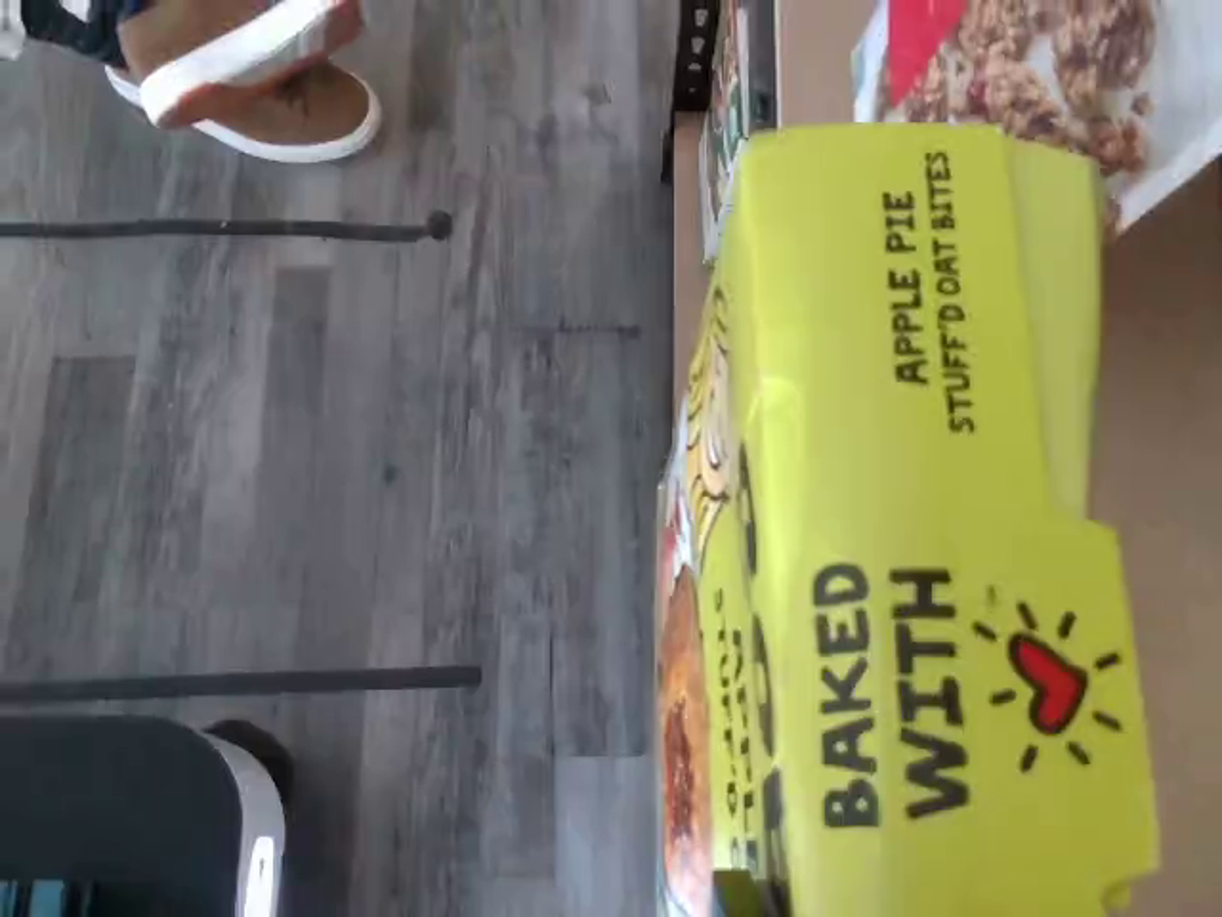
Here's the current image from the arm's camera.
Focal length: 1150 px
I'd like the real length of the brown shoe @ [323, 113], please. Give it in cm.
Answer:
Estimated 14.7 cm.
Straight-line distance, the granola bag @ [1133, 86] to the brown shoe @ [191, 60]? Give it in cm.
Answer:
101.5 cm
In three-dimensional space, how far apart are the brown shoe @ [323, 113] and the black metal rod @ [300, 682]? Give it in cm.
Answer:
I get 57.6 cm.
